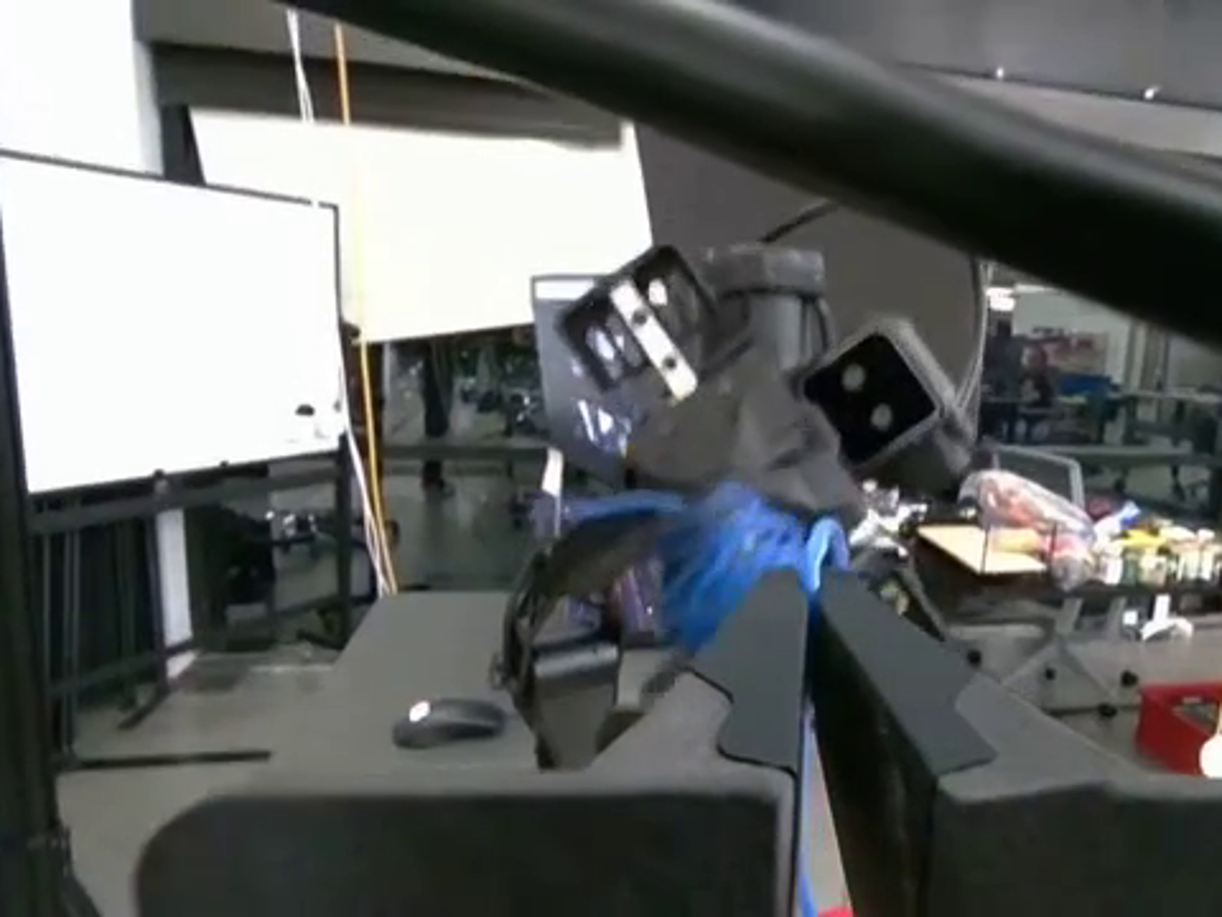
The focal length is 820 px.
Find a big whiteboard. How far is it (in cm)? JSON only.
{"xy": [169, 276], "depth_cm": 245.0}
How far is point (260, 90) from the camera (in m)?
2.90
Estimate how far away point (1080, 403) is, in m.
4.31
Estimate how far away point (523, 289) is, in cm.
329.0
